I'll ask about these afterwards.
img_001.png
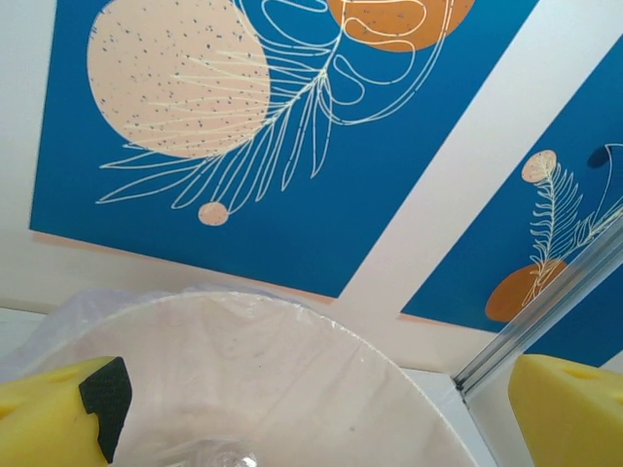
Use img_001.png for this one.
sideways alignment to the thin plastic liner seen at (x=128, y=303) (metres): left 0.104
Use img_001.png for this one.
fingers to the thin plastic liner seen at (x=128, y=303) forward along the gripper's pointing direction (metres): 0.103
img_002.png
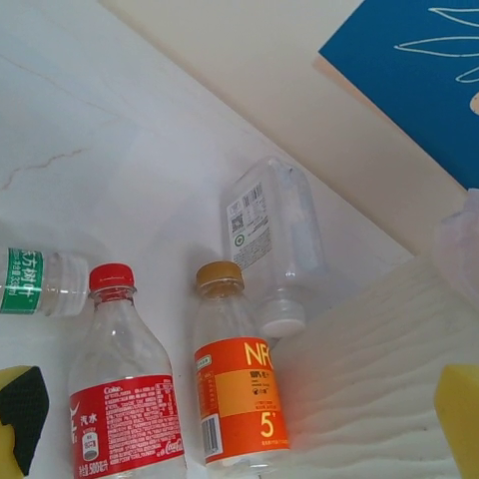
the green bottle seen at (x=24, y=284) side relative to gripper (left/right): left
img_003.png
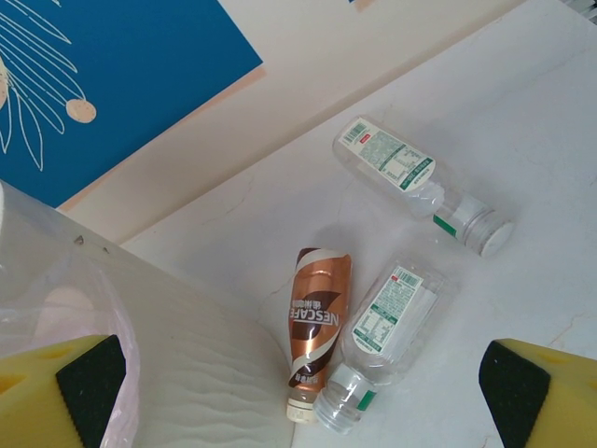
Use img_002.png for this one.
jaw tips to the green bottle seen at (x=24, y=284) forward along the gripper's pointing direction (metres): 0.120
